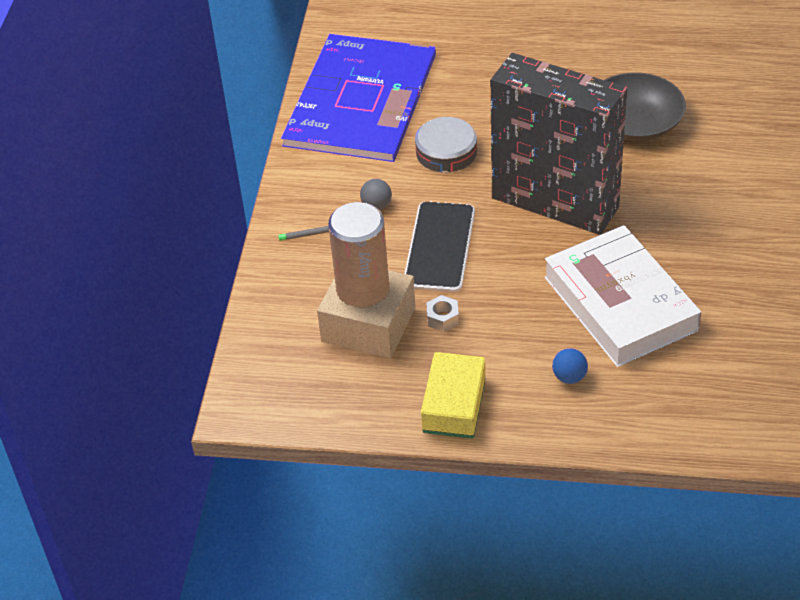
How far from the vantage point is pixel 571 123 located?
1.979 m

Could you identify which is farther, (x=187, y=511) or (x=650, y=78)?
(x=187, y=511)

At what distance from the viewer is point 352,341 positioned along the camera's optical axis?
77.49 inches

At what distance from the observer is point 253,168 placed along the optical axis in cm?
348.4

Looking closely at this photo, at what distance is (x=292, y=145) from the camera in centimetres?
224.0

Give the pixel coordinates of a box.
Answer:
(369, 322)

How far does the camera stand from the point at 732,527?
2.789 m

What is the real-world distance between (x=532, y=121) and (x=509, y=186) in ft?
0.426

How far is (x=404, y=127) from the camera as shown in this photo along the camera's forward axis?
2237 mm

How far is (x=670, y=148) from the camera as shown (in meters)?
2.199

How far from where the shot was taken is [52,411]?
6.706ft

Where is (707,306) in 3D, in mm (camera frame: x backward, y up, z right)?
(-1998, -8, 385)

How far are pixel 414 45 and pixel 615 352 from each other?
0.657 m

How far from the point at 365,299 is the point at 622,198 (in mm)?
420

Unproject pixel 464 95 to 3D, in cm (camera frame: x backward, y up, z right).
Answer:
(-229.8, 29.5, 9.3)

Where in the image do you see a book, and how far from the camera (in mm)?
[360,97], 2283 mm

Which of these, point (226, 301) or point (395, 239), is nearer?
point (395, 239)

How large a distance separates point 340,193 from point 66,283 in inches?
15.22

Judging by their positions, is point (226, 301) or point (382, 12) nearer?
point (382, 12)
